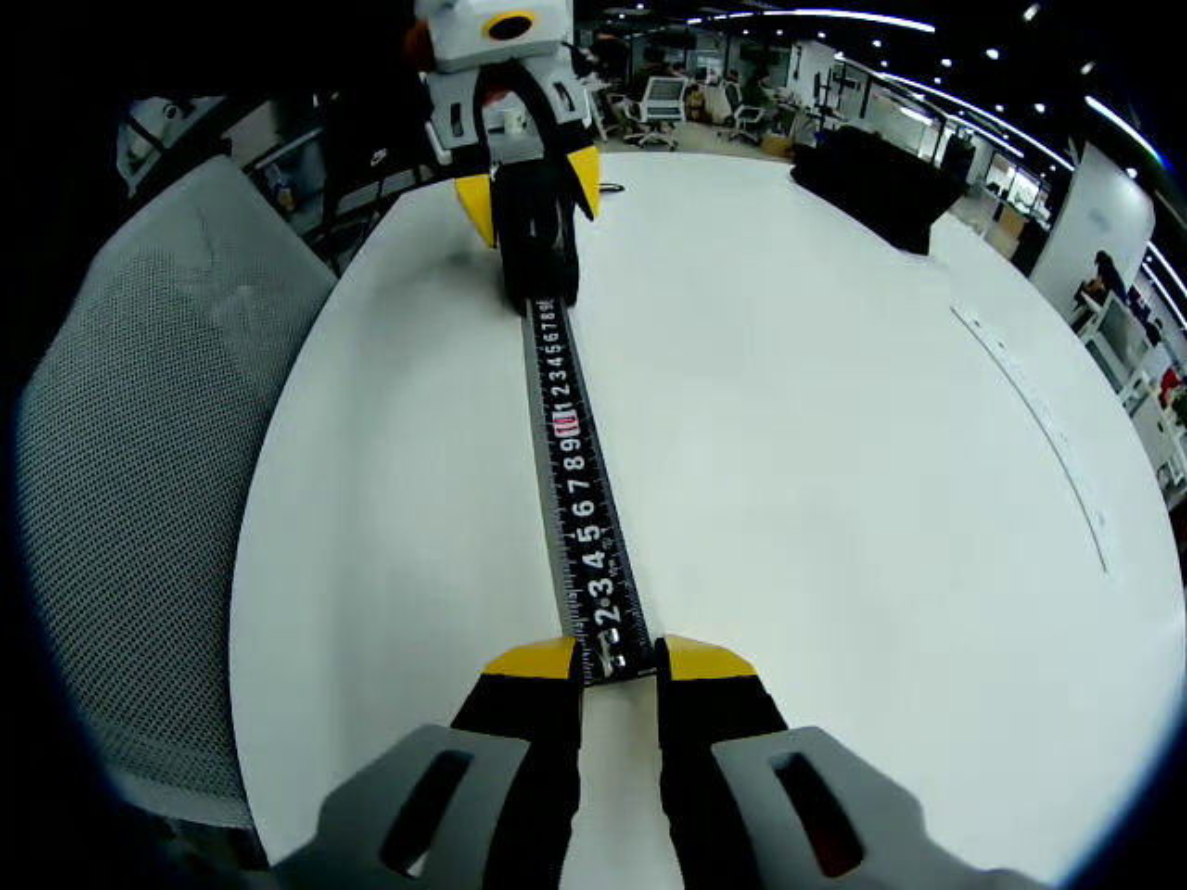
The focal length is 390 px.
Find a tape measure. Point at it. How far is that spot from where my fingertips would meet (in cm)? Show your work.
Where the fingertips would meet: pixel (619, 633), depth ≈ 12.5 cm
Tape measure: pixel (590, 566), depth ≈ 13.4 cm
Forward = object depth - fingertip depth = 13.4 - 12.5 = 0.9 cm
Right of the fingertips ≈ -1.0 cm
Down from the fingertips ≈ -2.2 cm
Straight-line distance = √(forward² + right² + down²) = √(0.9² + (-1.0)² + (-2.2)²) = 2.6 cm
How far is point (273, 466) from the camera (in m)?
0.17
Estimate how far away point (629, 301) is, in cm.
23.4
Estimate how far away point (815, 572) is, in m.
0.14
